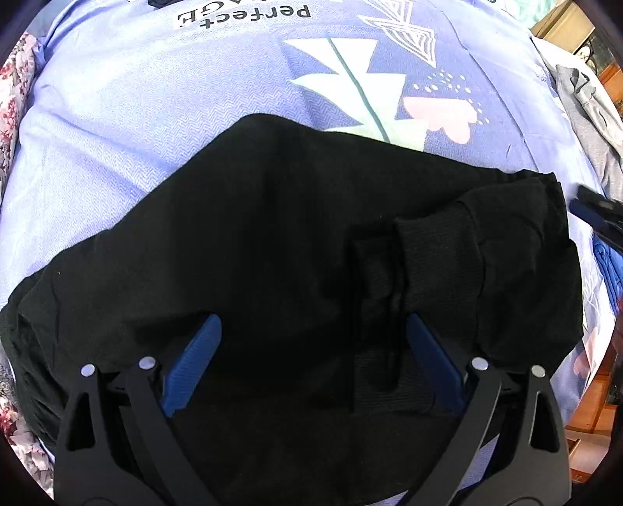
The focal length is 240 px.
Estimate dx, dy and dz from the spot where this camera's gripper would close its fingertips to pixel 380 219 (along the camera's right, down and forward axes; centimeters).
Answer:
(4.0, -5.3, 0.3)

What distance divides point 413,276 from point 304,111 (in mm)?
126

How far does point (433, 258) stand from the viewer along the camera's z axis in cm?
11.5

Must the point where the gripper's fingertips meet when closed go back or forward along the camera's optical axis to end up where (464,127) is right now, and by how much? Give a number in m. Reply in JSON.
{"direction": "forward", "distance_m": 0.030}

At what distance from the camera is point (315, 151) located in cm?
13.0

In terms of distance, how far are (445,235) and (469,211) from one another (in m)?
0.030

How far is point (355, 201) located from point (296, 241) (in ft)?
0.132

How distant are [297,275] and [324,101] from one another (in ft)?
0.404

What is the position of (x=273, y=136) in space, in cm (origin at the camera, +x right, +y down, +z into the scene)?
(-2.2, -6.8, 12.9)

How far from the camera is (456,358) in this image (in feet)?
0.233

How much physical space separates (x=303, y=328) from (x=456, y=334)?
9.3 cm

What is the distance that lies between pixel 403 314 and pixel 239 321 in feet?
0.283

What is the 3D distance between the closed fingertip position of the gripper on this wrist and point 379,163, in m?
0.099

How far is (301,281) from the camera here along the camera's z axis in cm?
12.5

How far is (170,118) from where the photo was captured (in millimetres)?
130

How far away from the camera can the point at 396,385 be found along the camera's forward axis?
11.3cm

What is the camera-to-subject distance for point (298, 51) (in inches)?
5.80

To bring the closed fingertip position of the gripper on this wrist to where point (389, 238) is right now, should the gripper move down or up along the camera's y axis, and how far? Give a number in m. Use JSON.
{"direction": "up", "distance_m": 0.042}

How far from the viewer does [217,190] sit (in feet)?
0.400

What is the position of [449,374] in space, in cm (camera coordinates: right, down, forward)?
(4.9, 4.4, 6.7)

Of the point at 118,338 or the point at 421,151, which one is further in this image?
the point at 421,151

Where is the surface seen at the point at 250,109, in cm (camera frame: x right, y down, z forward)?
(-4.2, -9.7, 13.9)

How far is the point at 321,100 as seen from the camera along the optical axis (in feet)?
0.479
